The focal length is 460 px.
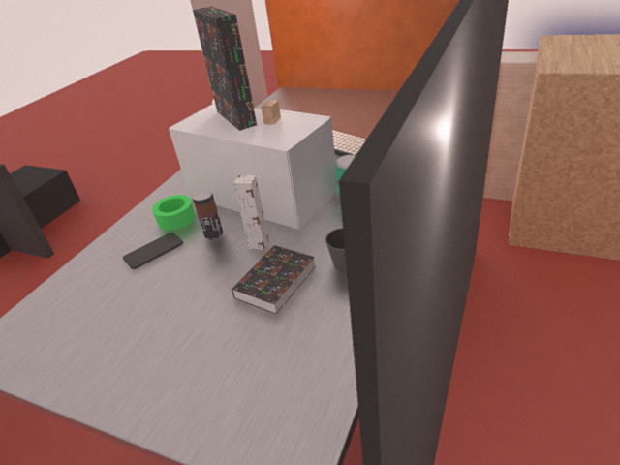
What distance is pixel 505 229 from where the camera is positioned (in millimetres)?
2461

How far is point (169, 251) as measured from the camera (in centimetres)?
121.8

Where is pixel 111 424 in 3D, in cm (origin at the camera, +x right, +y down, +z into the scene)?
(-35.3, 34.3, 81.9)

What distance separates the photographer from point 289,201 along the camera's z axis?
1197 millimetres

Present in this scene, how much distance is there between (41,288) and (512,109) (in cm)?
223.8

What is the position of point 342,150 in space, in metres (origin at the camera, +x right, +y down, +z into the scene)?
(0.109, -0.276, 1.547)

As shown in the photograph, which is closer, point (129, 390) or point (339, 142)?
point (129, 390)

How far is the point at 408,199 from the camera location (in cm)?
40.3

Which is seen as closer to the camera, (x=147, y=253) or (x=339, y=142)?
(x=147, y=253)

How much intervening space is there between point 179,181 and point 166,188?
0.05 meters

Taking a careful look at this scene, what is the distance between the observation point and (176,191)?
148.3 centimetres

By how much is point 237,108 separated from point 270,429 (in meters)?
0.79

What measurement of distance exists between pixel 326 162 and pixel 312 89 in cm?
96.2

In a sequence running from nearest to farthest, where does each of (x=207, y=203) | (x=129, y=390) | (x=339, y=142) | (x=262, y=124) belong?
1. (x=129, y=390)
2. (x=207, y=203)
3. (x=262, y=124)
4. (x=339, y=142)

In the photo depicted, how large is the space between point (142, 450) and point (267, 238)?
1.873 ft

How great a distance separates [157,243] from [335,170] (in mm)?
540

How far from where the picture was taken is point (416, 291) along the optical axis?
0.53m

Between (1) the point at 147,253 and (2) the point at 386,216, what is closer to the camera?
(2) the point at 386,216

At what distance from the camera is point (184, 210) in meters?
1.29

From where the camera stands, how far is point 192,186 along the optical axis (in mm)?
1399

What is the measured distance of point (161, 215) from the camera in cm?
128.1

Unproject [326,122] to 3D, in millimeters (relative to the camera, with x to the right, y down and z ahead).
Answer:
(45, -293, 1223)

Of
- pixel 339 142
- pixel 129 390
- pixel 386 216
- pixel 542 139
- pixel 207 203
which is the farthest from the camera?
pixel 542 139
